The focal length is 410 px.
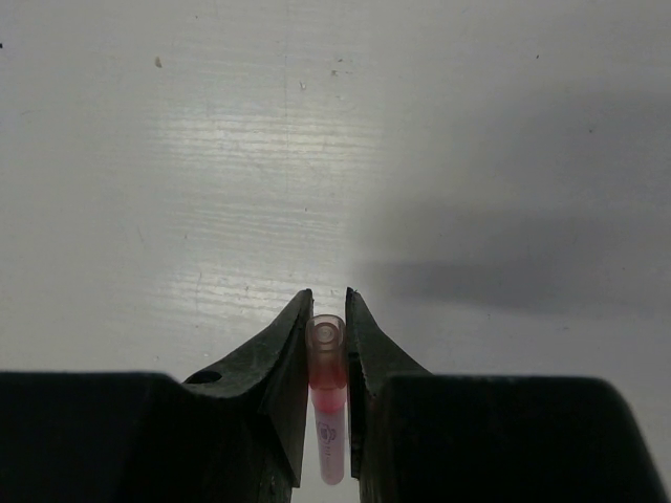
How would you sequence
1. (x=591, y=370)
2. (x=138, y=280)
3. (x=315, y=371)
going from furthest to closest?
1. (x=138, y=280)
2. (x=591, y=370)
3. (x=315, y=371)

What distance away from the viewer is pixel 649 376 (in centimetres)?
17.6

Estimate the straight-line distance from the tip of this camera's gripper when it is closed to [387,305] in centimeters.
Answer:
4.8

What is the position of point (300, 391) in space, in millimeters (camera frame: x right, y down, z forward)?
(-11, 35, 102)

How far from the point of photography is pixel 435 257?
0.589 feet

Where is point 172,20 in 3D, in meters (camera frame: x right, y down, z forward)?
(-0.073, -0.098, 0.174)

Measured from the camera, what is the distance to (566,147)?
0.525 ft

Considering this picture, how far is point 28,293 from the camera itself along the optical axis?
224 millimetres

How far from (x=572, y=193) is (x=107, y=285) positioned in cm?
22.5

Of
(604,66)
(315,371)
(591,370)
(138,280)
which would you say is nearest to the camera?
(315,371)

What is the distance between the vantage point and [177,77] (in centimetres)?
18.0

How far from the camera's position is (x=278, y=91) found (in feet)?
0.571

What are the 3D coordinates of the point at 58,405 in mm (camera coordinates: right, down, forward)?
(-23, 12, 32)

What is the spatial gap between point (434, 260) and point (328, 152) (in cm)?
6.5

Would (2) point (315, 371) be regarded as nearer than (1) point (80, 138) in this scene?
Yes

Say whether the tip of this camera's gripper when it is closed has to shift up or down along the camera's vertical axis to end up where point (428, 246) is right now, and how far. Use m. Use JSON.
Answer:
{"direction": "up", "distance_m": 0.019}

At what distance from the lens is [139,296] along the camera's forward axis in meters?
0.211

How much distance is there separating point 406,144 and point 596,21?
0.262 feet

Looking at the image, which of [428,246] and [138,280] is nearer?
[428,246]

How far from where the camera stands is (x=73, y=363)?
0.755 feet

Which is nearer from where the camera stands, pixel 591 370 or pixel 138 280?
pixel 591 370

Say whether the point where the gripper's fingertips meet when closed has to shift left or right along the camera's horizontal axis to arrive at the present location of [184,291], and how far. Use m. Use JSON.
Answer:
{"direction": "left", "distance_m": 0.075}

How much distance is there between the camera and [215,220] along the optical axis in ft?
0.635

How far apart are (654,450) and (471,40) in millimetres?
195

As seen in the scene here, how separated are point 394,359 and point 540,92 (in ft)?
0.419

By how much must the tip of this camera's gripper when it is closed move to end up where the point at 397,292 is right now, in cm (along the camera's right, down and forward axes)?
(3.0, 0.1, 3.7)

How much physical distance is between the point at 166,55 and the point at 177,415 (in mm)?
183
